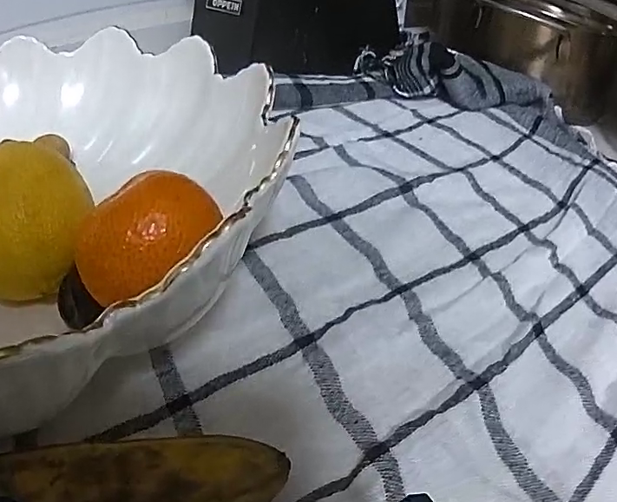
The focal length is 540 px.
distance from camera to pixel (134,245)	14 cm
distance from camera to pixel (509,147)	37 cm
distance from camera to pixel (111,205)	15 cm
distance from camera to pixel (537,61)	42 cm
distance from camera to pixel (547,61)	41 cm
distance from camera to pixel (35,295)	18 cm
